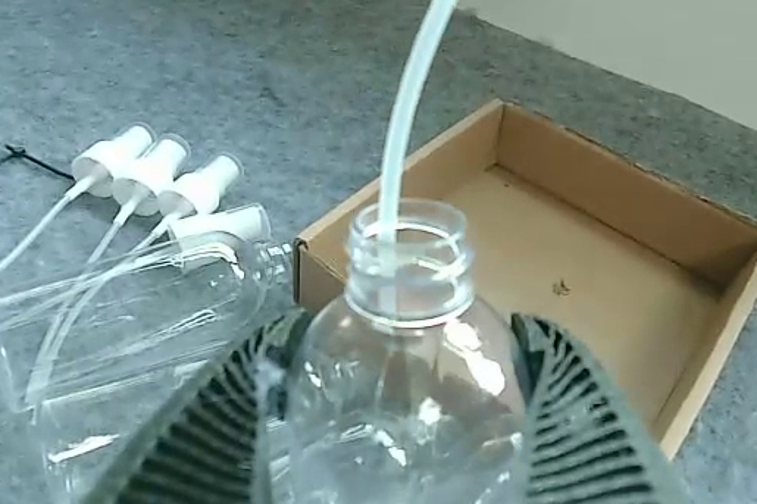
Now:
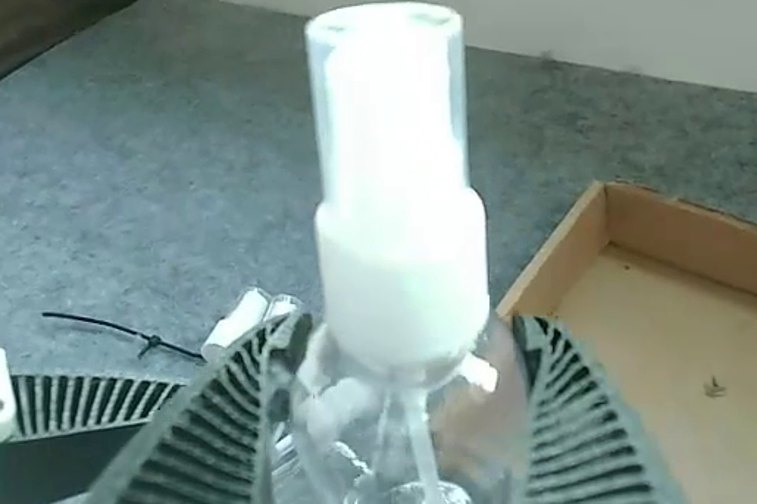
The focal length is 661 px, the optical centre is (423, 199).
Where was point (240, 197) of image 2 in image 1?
[142, 53]
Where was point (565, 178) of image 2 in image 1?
[466, 109]
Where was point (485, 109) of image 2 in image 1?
[405, 39]
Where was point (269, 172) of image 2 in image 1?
[178, 40]
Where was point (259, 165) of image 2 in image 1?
[168, 31]
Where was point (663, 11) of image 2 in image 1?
out of view
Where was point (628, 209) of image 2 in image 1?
[519, 131]
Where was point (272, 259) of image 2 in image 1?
[165, 111]
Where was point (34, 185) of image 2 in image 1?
out of view
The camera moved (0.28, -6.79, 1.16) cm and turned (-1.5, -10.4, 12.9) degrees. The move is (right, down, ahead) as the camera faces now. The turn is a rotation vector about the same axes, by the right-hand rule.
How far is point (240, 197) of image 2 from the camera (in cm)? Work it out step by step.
Match in image 1: (142, 53)
Lens distortion: small
Without the rotation = (142, 53) rotated by (1.5, 10.4, -12.9) degrees = (248, 94)
Shift in y = 94 - 197 = -103 px
Pixels from centre = 94 - 199 = -105 px
Depth = (focal length * move down - pixels from centre * move ahead) / shift = (661 * (-6.79) - (-105) * 1.16) / (-103) = (-4488.19 - (-121.8)) / (-103) = -4366.39 / (-103) = 42.4 cm
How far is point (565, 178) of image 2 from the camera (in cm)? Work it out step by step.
Match in image 1: (466, 109)
Lens distortion: small
Without the rotation = (466, 109) rotated by (1.5, 10.4, -12.9) degrees = (565, 68)
Shift in y = 68 - 178 = -110 px
Pixels from centre = 68 - 199 = -131 px
Depth = (focal length * move down - pixels from centre * move ahead) / shift = (661 * (-6.79) - (-131) * 1.16) / (-110) = (-4488.19 - (-151.96)) / (-110) = -4336.23 / (-110) = 39.4 cm
